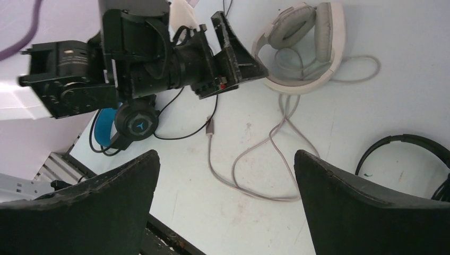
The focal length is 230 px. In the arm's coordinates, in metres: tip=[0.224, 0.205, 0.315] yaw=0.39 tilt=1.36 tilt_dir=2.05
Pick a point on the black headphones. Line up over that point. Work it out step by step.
Black headphones: pixel (433, 146)
Going straight down, the gripper lands at: (293, 208)
Error right in the image ≈ 0.223 m
Error up in the image ≈ 0.076 m
Image right, in the arm's axes = (cos(yaw), sin(yaw)) = (cos(0.39), sin(0.39)) = (0.925, 0.380)
Image up, in the arm's axes = (-sin(yaw), cos(yaw)) = (-0.380, 0.925)
Move = error right · image right + error up · image up = 0.223 · (0.925, 0.380) + 0.076 · (-0.380, 0.925) = (0.177, 0.155) m
New position = tip + move = (0.224, 0.205) + (0.177, 0.155) = (0.401, 0.360) m
Length of the move = √(0.177² + 0.155²) = 0.235 m
Already lined up (within 0.02 m)? 0.235 ≥ 0.02, so no
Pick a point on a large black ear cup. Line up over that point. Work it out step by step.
Large black ear cup: pixel (136, 116)
Going straight down, the gripper lands at: (293, 208)
Error right in the image ≈ -0.311 m
Error up in the image ≈ 0.204 m
Image right, in the arm's axes = (cos(yaw), sin(yaw)) = (cos(0.39), sin(0.39)) = (0.925, 0.380)
Image up, in the arm's axes = (-sin(yaw), cos(yaw)) = (-0.380, 0.925)
Move = error right · image right + error up · image up = -0.311 · (0.925, 0.380) + 0.204 · (-0.380, 0.925) = (-0.365, 0.071) m
New position = tip + move = (0.224, 0.205) + (-0.365, 0.071) = (-0.141, 0.276) m
Length of the move = √((-0.365)² + 0.071²) = 0.372 m
Already lined up (within 0.02 m)? 0.372 ≥ 0.02, so no
